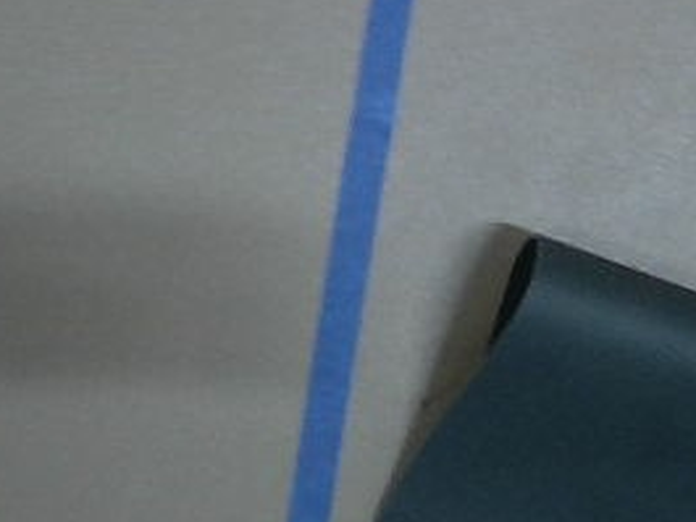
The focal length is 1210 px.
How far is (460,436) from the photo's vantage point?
288mm

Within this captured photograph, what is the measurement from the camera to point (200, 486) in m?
0.29

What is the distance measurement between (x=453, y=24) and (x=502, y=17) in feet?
0.04

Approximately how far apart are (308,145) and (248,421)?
0.07 meters

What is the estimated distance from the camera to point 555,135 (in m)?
0.29

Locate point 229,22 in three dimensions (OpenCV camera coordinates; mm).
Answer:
(-26, -53, 266)

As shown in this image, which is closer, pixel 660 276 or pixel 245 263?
pixel 245 263

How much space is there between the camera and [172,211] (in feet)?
0.89

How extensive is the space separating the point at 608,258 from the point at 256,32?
0.335 feet

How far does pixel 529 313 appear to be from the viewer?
0.28m

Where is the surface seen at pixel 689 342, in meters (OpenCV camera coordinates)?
(0.080, 0.019, 0.282)

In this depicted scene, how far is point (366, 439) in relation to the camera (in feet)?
0.96

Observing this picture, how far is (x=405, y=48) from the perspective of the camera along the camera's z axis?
275mm

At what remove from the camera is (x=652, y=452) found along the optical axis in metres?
0.29

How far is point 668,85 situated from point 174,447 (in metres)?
0.14

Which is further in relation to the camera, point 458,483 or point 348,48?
point 458,483

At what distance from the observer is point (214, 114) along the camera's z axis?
270mm

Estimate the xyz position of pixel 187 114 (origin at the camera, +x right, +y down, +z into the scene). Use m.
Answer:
(-0.035, -0.033, 0.268)

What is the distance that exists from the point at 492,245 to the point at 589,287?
26 mm

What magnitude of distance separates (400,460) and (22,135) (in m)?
0.12

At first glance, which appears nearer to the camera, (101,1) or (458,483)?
(101,1)
